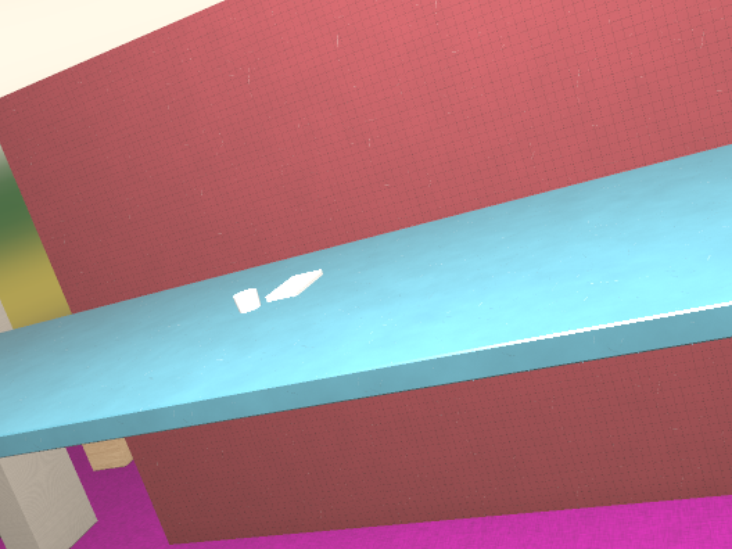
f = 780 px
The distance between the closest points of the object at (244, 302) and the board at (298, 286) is 1 centimetre.
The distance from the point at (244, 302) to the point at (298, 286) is 8 centimetres.
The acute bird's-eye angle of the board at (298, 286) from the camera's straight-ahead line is 25°.
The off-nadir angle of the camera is 78°.
